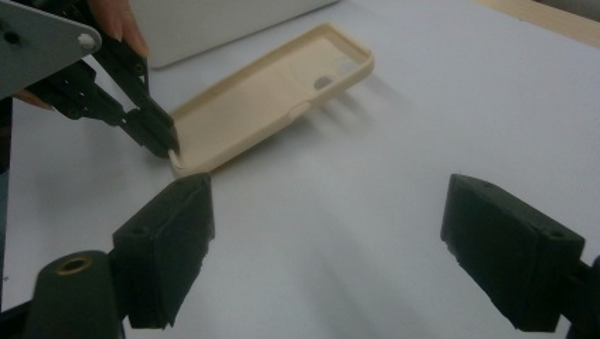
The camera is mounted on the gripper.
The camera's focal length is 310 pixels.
the case at (276, 96) depth estimate:
25.5 cm
the point at (419, 198) range from camera:
20.3 cm
3D distance between the point at (498, 243) and the case at (276, 96):
20.7 cm
depth to the point at (498, 243):
7.5 cm
distance camera to the point at (171, 72):
32.4 cm
closer one (the point at (166, 105), the point at (418, 197)):
the point at (418, 197)
the point at (19, 54) z distance from camera:
14.9 cm
